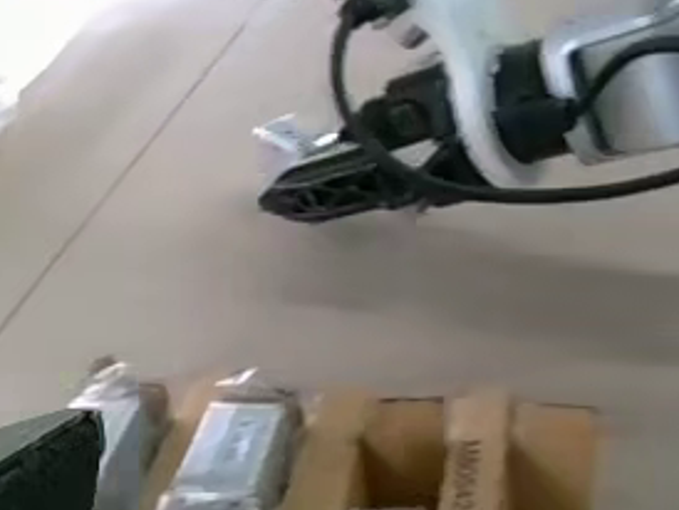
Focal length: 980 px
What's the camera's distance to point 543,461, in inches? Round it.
11
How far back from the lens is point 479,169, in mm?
385
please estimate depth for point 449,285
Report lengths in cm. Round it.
41
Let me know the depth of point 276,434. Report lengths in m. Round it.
0.27
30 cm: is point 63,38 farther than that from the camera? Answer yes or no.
Yes
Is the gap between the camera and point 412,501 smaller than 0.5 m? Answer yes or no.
Yes
